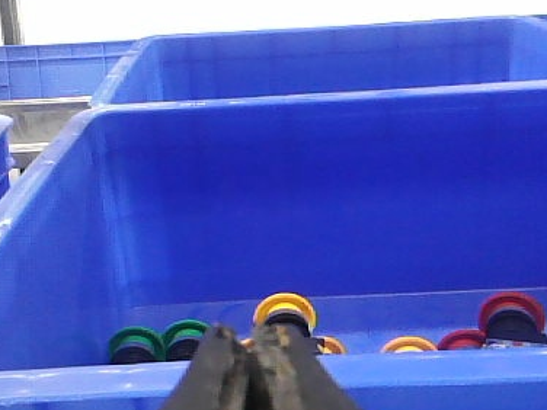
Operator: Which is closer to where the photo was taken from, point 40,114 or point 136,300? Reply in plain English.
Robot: Point 136,300.
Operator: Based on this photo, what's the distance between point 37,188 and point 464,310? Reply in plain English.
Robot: Looks like 12.7 in.
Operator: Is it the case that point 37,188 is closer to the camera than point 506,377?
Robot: no
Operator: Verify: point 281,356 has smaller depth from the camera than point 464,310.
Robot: yes
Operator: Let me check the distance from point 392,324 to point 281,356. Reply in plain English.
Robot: Straight line: 16.9 in.
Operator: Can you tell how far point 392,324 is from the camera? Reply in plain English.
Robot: About 20.3 in.
